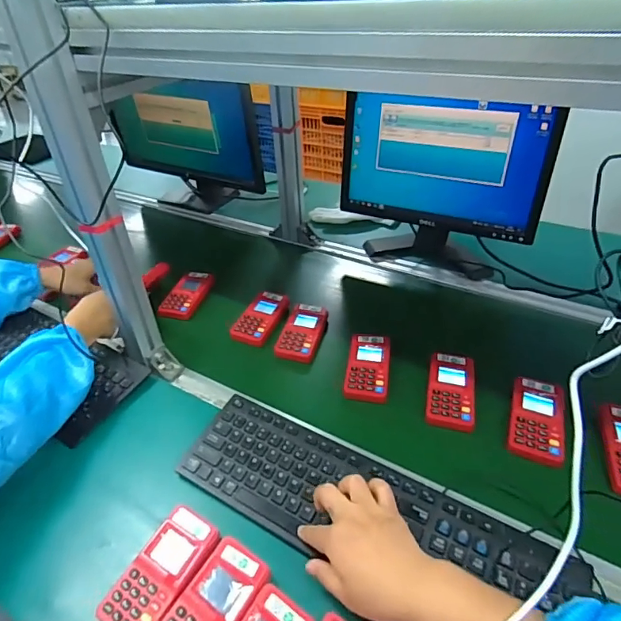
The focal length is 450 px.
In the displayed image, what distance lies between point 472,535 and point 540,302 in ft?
1.321

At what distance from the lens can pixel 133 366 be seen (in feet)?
2.263

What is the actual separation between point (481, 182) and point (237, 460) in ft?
2.009

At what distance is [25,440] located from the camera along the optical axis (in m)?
0.525

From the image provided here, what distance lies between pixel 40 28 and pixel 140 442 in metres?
0.488

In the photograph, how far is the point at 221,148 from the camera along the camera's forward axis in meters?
1.020

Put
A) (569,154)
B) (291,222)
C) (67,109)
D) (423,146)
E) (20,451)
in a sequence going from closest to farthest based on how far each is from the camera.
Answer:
(67,109) < (20,451) < (569,154) < (423,146) < (291,222)

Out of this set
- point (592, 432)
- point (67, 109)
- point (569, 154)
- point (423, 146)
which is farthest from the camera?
point (423, 146)

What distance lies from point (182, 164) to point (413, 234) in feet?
2.031

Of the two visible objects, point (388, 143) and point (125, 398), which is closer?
point (125, 398)

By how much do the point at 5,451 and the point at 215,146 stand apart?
764mm

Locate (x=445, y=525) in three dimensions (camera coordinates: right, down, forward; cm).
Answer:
(14.1, 22.2, 49.1)

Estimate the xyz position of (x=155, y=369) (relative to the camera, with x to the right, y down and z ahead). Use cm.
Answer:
(-23.8, 8.8, 68.8)

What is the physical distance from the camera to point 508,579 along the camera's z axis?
45.0cm

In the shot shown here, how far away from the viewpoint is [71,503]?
0.540 m

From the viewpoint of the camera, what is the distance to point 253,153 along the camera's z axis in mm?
980

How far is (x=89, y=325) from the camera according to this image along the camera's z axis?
66.9 cm

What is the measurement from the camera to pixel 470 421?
1.952 feet

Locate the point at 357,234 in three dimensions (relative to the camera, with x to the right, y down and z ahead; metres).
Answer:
(0.109, -0.179, 1.022)

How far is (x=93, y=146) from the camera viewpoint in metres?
0.504

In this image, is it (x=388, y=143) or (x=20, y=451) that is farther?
(x=388, y=143)

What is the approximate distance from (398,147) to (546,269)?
0.339 m
